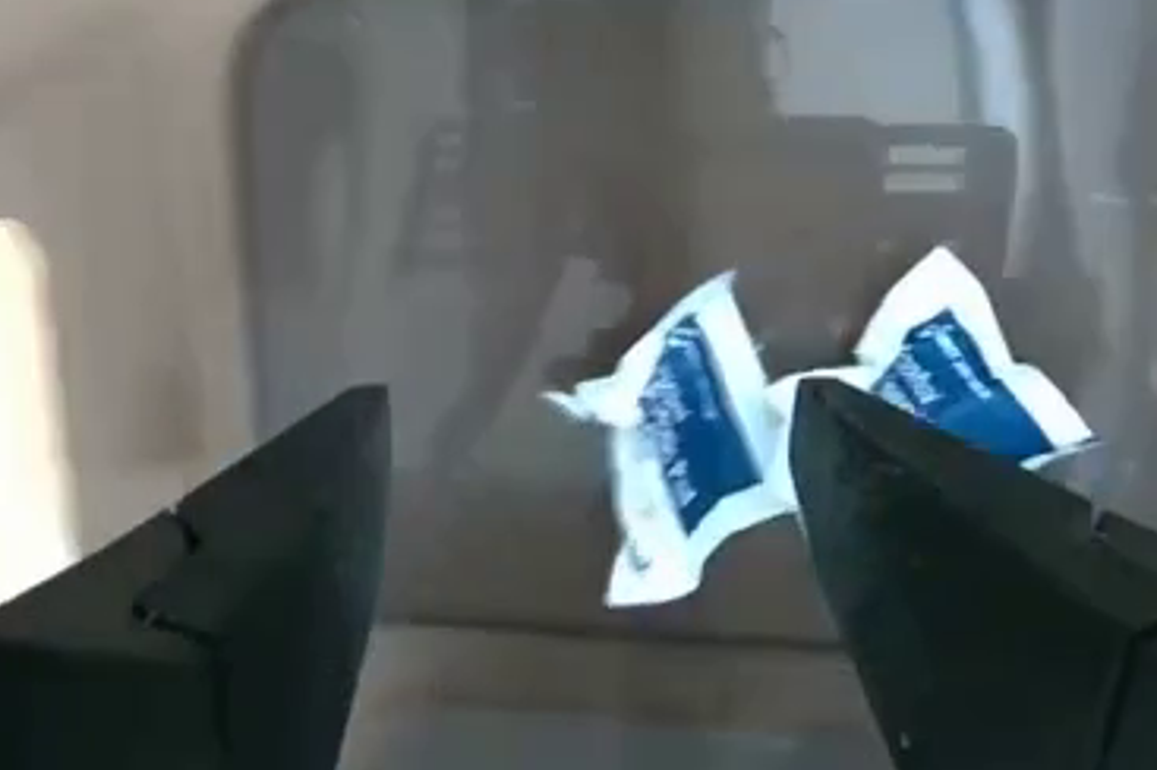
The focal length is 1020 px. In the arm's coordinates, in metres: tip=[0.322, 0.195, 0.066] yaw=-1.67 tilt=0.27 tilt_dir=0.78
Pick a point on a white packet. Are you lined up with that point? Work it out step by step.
White packet: at (679, 408)
Spot straight below the gripper: (630, 289)
Gap right in the image ≈ 0.010 m
Gap up in the image ≈ -0.016 m
Image right, in the arm's axes = (cos(yaw), sin(yaw)) = (cos(-1.67), sin(-1.67)) = (-0.099, -0.995)
Image up, in the arm's axes = (-sin(yaw), cos(yaw)) = (0.995, -0.099)
Move = gap right * image right + gap up * image up = 0.010 * (-0.099, -0.995) + (-0.016) * (0.995, -0.099) = (-0.017, -0.008) m
New position = tip + move = (0.322, 0.195) + (-0.017, -0.008) = (0.305, 0.187) m
Length of the move = sqrt((-0.017)^2 + (-0.008)^2) = 0.019 m
Lined up (within 0.02 m)? 0.019 < 0.02, so yes
